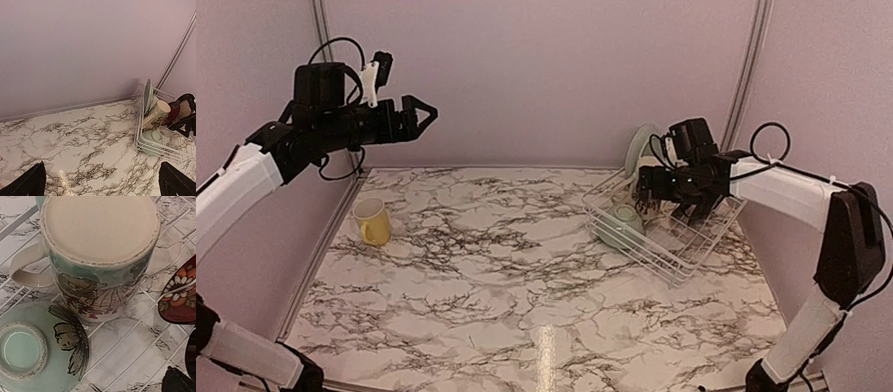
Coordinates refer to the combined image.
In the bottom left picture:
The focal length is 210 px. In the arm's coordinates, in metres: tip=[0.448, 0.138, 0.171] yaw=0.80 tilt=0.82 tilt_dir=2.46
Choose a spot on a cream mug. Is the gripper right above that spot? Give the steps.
Cream mug: at (99, 240)
Where the gripper would land: (82, 371)
Offset right in the image ≈ 0.017 m
Offset up in the image ≈ 0.076 m
Image right, in the arm's axes = (cos(yaw), sin(yaw)) = (cos(0.80), sin(0.80)) = (0.697, 0.717)
Image up, in the arm's axes = (-sin(yaw), cos(yaw)) = (-0.717, 0.697)
Move = offset right × image right + offset up × image up = 0.017 × (0.697, 0.717) + 0.076 × (-0.717, 0.697) = (-0.043, 0.065) m
New position = tip + move = (0.448, 0.138) + (-0.043, 0.065) = (0.405, 0.203) m
Distance to move = √((-0.043)² + 0.065²) = 0.078 m
Lined up (within 0.02 m)? 0.078 ≥ 0.02, so no
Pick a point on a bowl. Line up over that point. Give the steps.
Bowl: at (39, 349)
Where the gripper would land: (82, 371)
Offset right in the image ≈ -0.036 m
Offset up in the image ≈ 0.022 m
Image right, in the arm's axes = (cos(yaw), sin(yaw)) = (cos(0.80), sin(0.80)) = (0.697, 0.717)
Image up, in the arm's axes = (-sin(yaw), cos(yaw)) = (-0.717, 0.697)
Move = offset right × image right + offset up × image up = -0.036 × (0.697, 0.717) + 0.022 × (-0.717, 0.697) = (-0.041, -0.010) m
New position = tip + move = (0.448, 0.138) + (-0.041, -0.010) = (0.407, 0.128) m
Distance to move = √((-0.041)² + (-0.010)²) = 0.042 m
Already lined up (within 0.02 m)? 0.042 ≥ 0.02, so no
